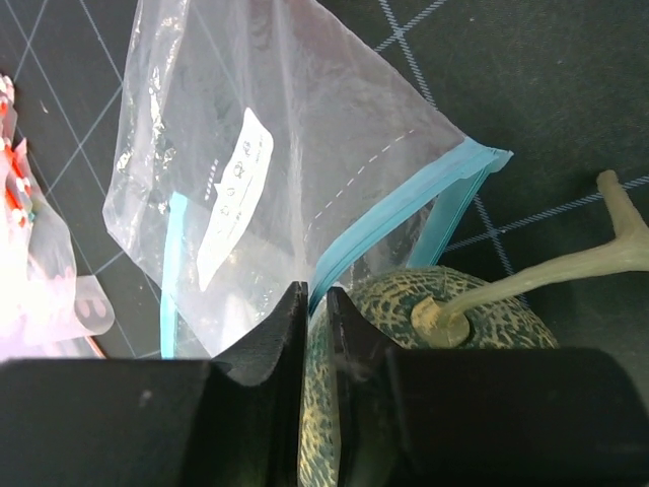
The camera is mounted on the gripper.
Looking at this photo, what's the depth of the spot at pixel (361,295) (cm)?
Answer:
Close to 16.3 centimeters.
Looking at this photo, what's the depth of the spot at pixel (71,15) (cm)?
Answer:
Close to 33.0 centimeters.
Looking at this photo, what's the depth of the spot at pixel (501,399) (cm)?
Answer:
Close to 3.2 centimeters.
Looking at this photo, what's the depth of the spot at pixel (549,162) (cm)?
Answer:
Close to 17.6 centimeters.
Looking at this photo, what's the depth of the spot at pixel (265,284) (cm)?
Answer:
Close to 29.7 centimeters.
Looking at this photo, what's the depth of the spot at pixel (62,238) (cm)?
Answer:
Close to 46.0 centimeters.
